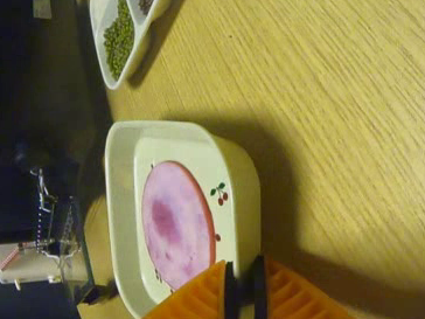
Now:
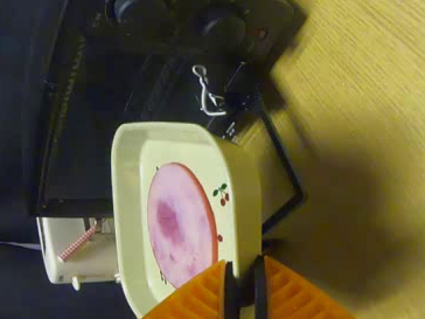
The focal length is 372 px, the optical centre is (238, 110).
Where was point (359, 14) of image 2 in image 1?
hidden
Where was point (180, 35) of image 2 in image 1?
[6, 155]
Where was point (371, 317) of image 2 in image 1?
out of view
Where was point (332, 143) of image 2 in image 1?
hidden
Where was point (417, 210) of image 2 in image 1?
hidden
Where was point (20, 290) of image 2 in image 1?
out of view
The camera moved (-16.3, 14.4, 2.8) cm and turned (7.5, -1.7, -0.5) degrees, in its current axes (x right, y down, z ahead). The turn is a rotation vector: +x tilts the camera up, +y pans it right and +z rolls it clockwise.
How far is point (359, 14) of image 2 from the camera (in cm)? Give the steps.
Same point in image 1: hidden, so can't triangulate
Estimated depth ≈ 25.6 cm
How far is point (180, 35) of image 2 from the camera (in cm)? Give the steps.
Same point in image 1: (6, 155)
Lens distortion: too large to triangulate
Estimated depth ≈ 26.2 cm
